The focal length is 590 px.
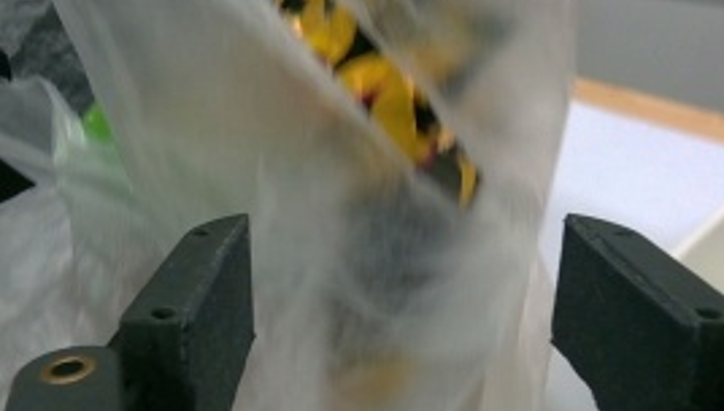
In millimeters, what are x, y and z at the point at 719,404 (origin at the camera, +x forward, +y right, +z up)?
(70, 43, -24)

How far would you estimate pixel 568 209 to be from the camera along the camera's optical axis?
1.331 feet

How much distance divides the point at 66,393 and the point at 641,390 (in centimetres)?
7.1

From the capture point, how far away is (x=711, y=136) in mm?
484

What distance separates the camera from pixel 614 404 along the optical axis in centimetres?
8.5

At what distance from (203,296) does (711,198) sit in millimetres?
413

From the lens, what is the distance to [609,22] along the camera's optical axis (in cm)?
150.4

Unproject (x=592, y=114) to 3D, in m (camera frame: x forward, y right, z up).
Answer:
(0.519, 0.203, 0.079)

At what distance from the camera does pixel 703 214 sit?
38.4 cm

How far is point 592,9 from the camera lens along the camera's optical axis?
4.981 feet

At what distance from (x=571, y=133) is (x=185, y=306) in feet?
1.553

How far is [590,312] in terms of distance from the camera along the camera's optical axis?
9.1 cm

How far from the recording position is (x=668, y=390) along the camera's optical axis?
7.3 centimetres

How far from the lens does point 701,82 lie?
1406mm

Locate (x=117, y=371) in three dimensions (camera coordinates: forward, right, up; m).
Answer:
(0.064, -0.027, -0.018)
